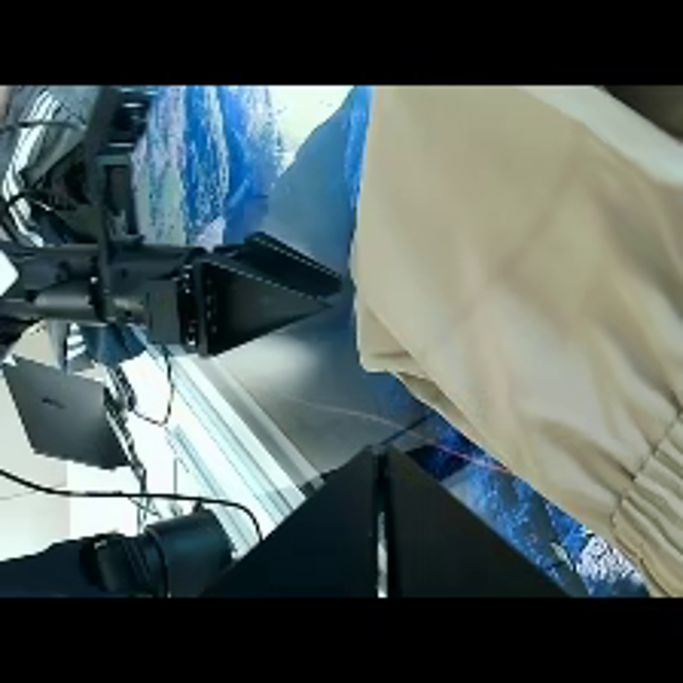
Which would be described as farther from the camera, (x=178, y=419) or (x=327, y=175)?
(x=178, y=419)

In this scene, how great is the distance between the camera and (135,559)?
2.271ft

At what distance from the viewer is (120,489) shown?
3.790ft

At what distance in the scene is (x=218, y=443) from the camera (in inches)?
29.95

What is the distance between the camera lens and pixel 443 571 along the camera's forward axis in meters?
0.10

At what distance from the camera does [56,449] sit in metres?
1.09

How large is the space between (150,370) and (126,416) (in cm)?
17.2

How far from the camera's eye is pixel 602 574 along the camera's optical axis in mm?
348

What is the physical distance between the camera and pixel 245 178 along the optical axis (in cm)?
57.4

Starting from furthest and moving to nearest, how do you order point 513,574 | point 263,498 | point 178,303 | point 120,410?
point 120,410
point 263,498
point 178,303
point 513,574

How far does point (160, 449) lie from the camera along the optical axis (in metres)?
0.94

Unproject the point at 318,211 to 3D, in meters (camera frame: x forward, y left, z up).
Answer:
(0.495, -0.013, 0.118)

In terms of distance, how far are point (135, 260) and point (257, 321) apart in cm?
8.8

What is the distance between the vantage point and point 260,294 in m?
0.42

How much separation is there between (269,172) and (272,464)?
0.27 meters

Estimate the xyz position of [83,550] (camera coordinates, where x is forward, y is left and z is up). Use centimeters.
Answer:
(72.6, 22.4, -17.9)

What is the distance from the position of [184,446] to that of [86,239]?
27.7cm

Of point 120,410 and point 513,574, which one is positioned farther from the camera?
point 120,410

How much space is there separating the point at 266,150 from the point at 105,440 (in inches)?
29.75

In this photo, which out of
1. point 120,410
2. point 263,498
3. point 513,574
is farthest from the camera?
point 120,410

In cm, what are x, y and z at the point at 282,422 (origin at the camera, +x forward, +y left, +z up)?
(62.5, 1.6, -3.9)

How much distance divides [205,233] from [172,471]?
37.2 centimetres
